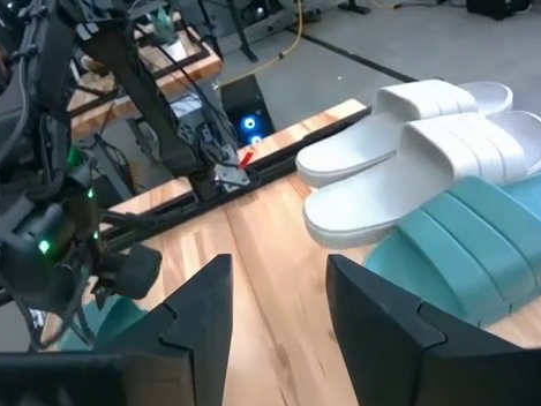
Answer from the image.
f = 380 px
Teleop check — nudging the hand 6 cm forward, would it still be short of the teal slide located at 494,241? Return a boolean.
True
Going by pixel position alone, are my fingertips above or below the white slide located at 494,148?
Below
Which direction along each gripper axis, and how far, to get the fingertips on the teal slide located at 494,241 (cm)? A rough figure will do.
15 cm right, then 6 cm down, then 13 cm forward
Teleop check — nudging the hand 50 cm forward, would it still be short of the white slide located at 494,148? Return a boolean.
False
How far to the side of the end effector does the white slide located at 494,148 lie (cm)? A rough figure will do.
20 cm right
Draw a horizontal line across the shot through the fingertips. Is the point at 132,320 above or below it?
Below
